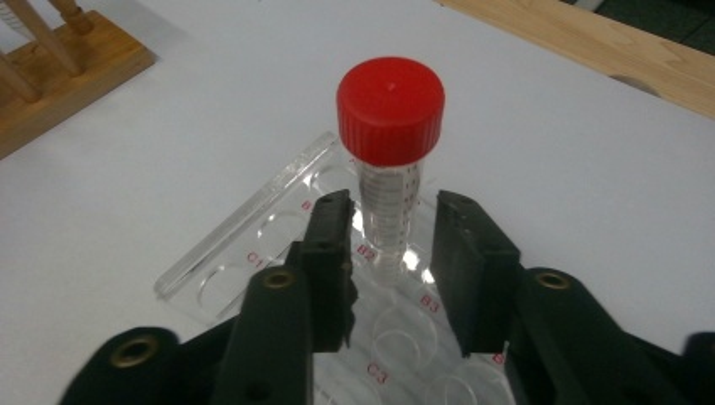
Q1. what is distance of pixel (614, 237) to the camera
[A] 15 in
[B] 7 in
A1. [B] 7 in

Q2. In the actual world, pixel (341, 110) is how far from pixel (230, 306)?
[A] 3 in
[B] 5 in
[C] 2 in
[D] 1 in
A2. [B] 5 in

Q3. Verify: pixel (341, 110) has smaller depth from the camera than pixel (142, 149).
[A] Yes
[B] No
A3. [A] Yes

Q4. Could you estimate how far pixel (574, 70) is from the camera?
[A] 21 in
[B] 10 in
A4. [B] 10 in

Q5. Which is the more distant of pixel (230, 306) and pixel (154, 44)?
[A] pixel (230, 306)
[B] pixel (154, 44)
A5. [B] pixel (154, 44)

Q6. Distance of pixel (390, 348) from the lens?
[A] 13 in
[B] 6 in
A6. [B] 6 in

